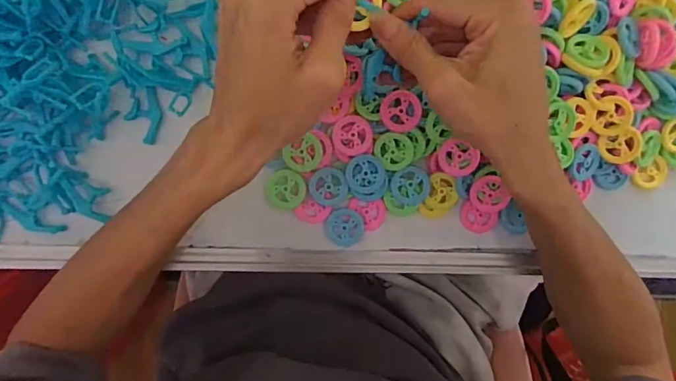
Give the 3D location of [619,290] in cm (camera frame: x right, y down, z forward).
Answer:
(19.5, 6.9, 32.5)

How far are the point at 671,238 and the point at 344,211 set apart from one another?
11.16 inches

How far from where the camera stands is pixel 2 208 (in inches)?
13.49

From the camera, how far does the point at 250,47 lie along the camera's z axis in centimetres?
23.5

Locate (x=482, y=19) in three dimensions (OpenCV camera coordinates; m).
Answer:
(0.077, -0.091, 0.249)

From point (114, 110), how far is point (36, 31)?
2.69 inches

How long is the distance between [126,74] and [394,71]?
7.35 inches

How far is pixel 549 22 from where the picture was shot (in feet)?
1.079

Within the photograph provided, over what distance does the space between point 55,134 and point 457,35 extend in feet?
0.910

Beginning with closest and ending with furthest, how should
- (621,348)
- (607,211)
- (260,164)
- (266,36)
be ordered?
1. (266,36)
2. (260,164)
3. (621,348)
4. (607,211)

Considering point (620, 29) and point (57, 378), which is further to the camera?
point (620, 29)

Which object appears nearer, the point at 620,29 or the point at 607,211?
the point at 620,29

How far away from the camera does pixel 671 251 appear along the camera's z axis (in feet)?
1.308

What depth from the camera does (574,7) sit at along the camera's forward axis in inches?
12.57

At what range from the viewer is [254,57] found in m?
0.235

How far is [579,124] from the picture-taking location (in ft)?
1.167

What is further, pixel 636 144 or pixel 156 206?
pixel 636 144

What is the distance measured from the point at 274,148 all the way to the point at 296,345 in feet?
0.923

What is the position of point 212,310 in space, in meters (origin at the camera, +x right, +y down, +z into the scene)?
(-0.135, 0.129, 0.503)

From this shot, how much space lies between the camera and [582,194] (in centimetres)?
38.3

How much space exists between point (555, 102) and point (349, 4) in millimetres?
177

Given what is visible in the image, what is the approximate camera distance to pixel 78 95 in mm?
310

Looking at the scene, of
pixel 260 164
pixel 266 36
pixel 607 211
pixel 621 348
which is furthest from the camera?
pixel 607 211
